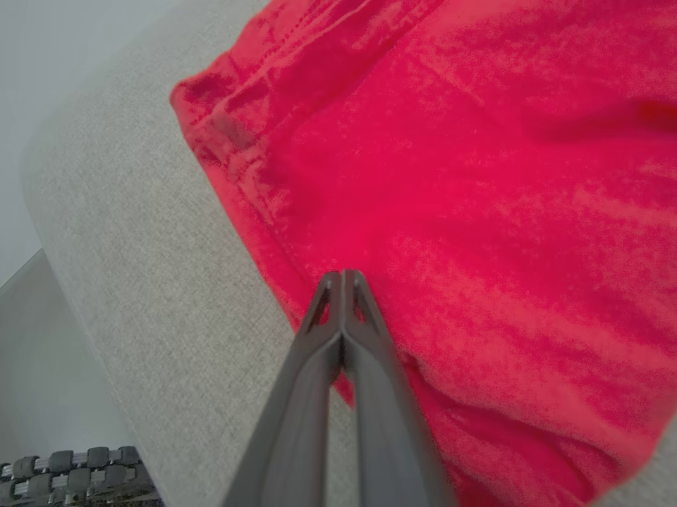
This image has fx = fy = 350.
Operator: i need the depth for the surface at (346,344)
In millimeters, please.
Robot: 76 mm
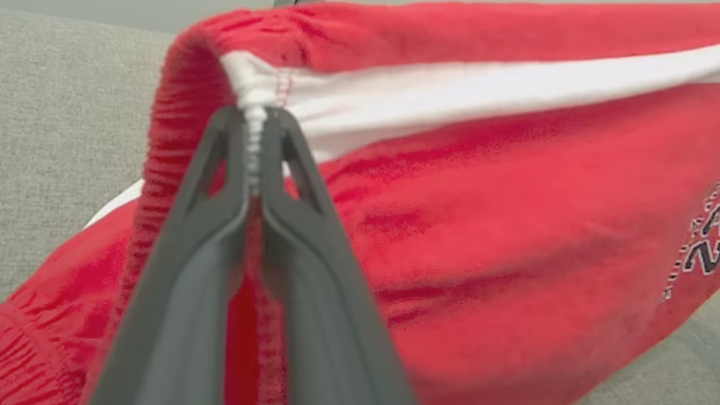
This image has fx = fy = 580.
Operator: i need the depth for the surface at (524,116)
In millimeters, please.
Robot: 159 mm
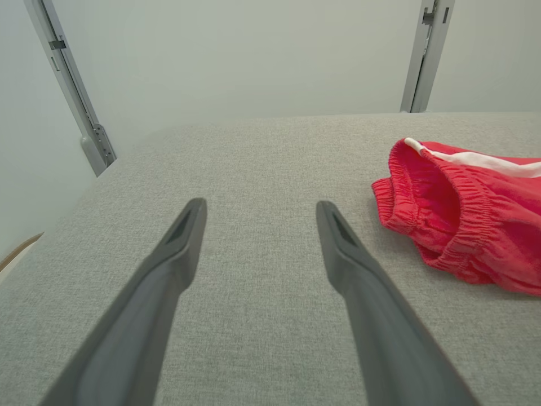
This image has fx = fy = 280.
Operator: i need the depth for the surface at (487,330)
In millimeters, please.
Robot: 187 mm
